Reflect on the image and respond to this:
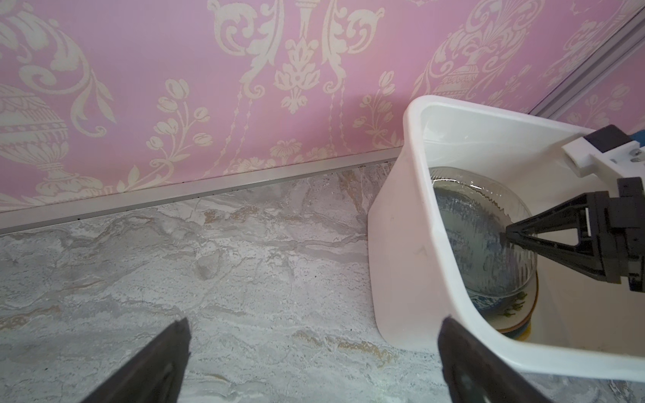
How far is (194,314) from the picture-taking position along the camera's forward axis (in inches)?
11.22

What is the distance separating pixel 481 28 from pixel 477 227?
0.818 ft

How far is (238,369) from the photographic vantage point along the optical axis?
27.1 cm

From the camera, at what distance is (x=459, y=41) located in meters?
0.34

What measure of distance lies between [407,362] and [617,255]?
216 mm

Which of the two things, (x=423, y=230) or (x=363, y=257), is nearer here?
(x=423, y=230)

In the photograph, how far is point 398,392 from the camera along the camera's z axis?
29.4 cm

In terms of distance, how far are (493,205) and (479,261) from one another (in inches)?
3.07

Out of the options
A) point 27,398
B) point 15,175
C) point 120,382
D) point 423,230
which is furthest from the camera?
point 15,175

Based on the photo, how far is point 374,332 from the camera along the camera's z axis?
1.045 feet

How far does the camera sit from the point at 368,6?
25.9cm

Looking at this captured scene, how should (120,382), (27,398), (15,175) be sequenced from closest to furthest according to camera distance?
(120,382)
(27,398)
(15,175)

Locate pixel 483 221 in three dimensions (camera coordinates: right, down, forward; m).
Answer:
(0.216, 0.024, 0.356)

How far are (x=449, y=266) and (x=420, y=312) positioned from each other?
0.217 ft

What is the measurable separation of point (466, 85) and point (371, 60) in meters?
0.21

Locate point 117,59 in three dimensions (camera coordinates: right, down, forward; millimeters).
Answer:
(-184, -119, 217)

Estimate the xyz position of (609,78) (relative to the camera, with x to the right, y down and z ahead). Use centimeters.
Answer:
(54.9, -22.2, 49.8)

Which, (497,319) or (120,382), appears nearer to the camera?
(120,382)

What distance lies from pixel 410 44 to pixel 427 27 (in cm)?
2.4

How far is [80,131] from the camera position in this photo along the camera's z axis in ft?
0.85

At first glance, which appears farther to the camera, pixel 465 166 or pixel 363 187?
pixel 363 187

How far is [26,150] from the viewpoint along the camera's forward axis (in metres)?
0.25

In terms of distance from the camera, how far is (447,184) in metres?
0.36
